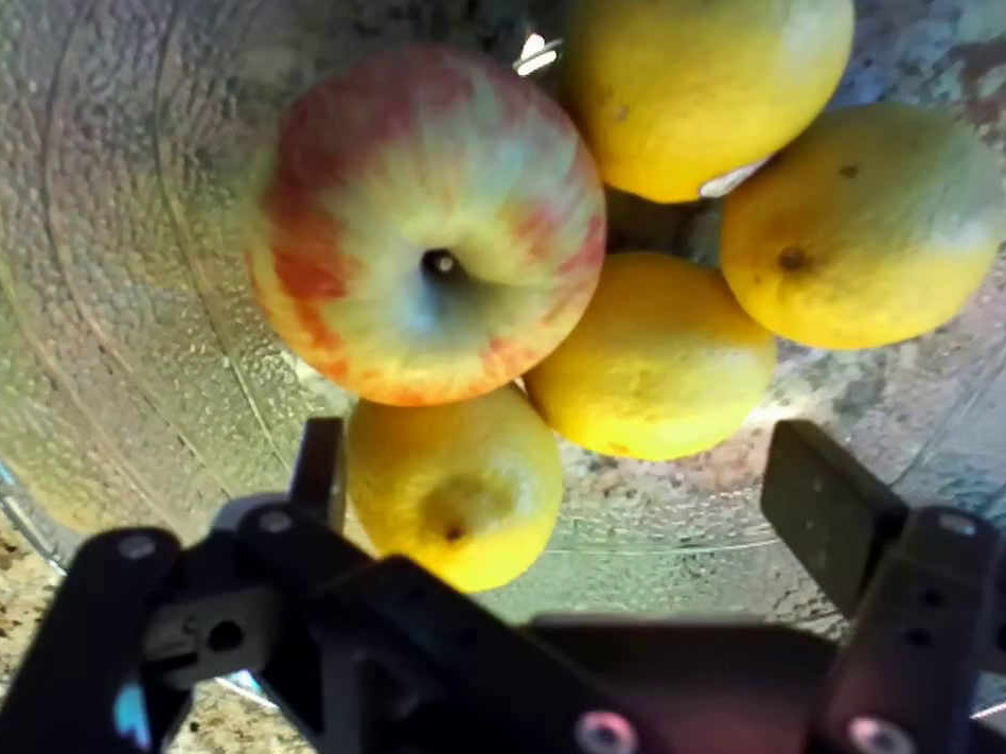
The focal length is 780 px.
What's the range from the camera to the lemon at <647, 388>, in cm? About 20.1 centimeters.
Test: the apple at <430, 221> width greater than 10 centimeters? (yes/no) No.
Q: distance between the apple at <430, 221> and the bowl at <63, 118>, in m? About 0.078 meters.
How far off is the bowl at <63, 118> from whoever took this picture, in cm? About 15.9 centimeters.
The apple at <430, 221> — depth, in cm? About 15.4 centimeters.
